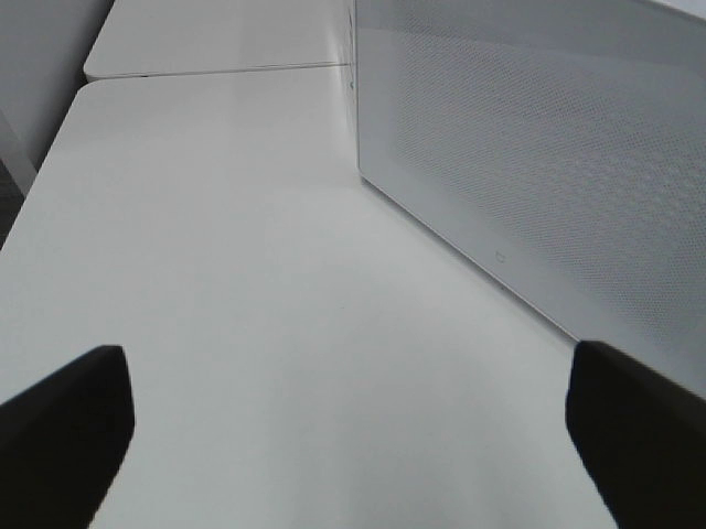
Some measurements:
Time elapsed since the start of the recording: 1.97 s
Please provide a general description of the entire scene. A smooth white surface fills most of the view, with a grey panel covered in a fine dotted pattern standing along the right side. Two dark shapes, probably the fingers of the gripper, enter from the lower left and lower right. No small loose objects are visible on the surface.
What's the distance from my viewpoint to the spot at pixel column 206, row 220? Around 521 mm.
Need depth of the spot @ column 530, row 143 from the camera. The spot @ column 530, row 143 sits about 342 mm away.
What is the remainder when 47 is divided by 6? Five
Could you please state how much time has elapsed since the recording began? The elapsed time since the start of the recording is 1.97 seconds.
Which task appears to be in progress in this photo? No specific task is evident, as the gripper does not appear to be holding or touching anything.
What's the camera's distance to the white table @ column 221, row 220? Its depth is about 520 mm.
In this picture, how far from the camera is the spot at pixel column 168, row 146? 605 mm.
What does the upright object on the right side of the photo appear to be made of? Metal, apparently
